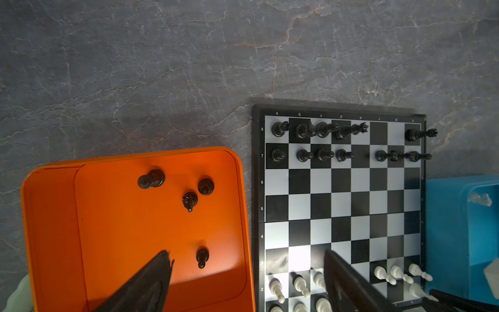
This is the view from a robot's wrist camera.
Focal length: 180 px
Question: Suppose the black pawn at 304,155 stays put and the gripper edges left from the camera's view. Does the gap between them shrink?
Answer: no

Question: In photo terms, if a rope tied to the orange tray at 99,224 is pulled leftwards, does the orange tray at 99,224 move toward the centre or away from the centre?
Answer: away from the centre

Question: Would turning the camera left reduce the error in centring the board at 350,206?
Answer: no

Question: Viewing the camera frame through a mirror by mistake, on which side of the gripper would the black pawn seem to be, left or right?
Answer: left

